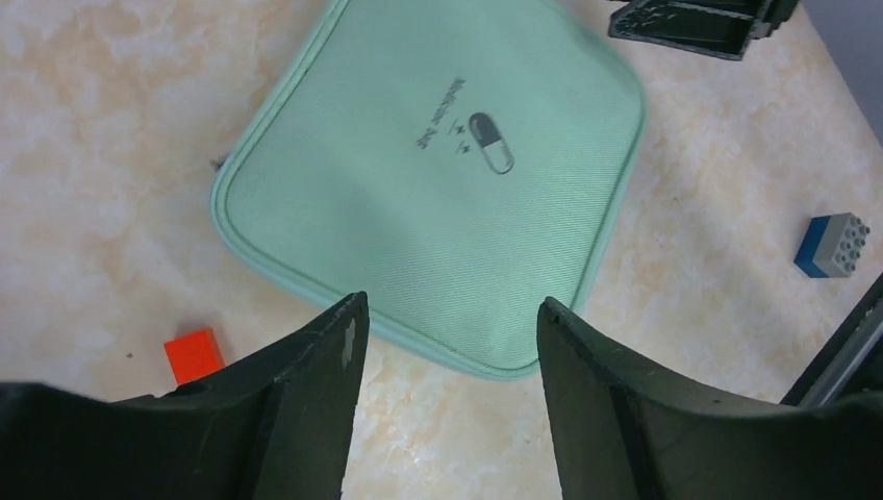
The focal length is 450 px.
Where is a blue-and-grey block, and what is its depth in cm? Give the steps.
Location: (833, 244)
Opposite edges: (819, 277), (845, 214)
Apparent span = sqrt((845 - 819)**2 + (277 - 214)**2) = 68 px
Actual span ~ 7.3 cm
Distance from the camera = focal length * actual span / apparent span = 450 * 7.3 / 68 = 48.3 cm
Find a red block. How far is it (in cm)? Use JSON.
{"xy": [194, 354], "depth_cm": 28.7}
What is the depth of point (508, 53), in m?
0.29
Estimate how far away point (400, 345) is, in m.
0.26
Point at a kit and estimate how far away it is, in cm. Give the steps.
Location: (438, 188)
Opposite edges: (283, 77), (608, 239)
Apparent span = sqrt((608 - 283)**2 + (239 - 77)**2) = 363 px
Actual span ~ 22.4 cm
Distance from the camera = focal length * actual span / apparent span = 450 * 22.4 / 363 = 27.8 cm
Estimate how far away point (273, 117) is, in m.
0.25
